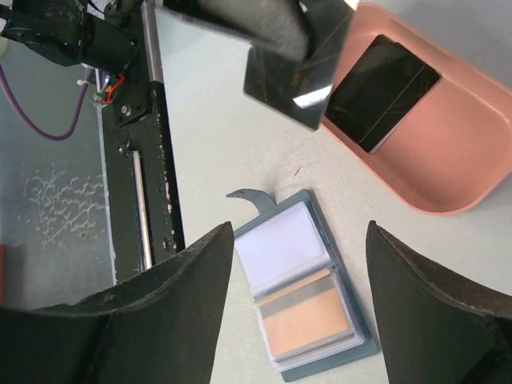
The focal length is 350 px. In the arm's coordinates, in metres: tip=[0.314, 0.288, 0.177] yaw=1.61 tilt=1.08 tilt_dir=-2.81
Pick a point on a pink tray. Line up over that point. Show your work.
Pink tray: at (453, 148)
Spot straight below the gripper: (391, 231)
Offset right in the picture: about 0.053 m
Offset up in the picture: about 0.065 m
Picture right, in the arm's axes = (cos(yaw), sin(yaw)) = (cos(1.61), sin(1.61)) = (-0.039, 0.999)
Picture up, in the arm's axes = (-sin(yaw), cos(yaw)) = (-0.999, -0.039)
Move = offset right * picture right + offset up * picture up = 0.053 * (-0.039, 0.999) + 0.065 * (-0.999, -0.039) = (-0.067, 0.050) m
Target = tip + move = (0.314, 0.288) + (-0.067, 0.050) = (0.247, 0.338) m
Length of the move = sqrt((-0.067)^2 + 0.050^2) = 0.084 m
Lined up before the move (within 0.02 m)? 0.084 >= 0.02, so no
